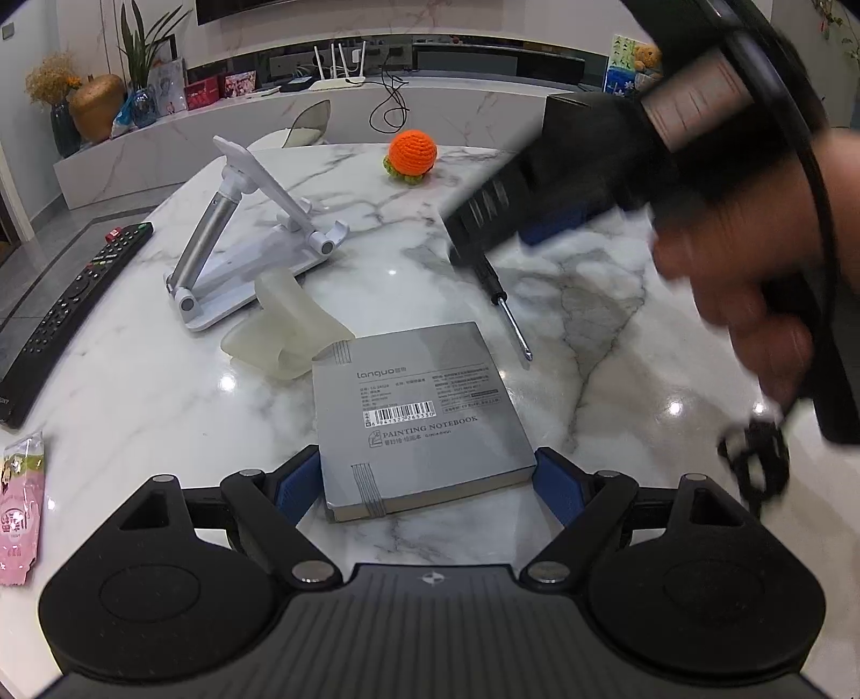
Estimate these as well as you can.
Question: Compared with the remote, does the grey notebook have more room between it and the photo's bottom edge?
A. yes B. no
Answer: B

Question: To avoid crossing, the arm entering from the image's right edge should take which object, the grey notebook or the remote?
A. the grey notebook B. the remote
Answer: A

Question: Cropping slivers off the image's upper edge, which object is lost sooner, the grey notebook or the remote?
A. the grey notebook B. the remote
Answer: B

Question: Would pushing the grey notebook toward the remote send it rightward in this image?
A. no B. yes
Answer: A

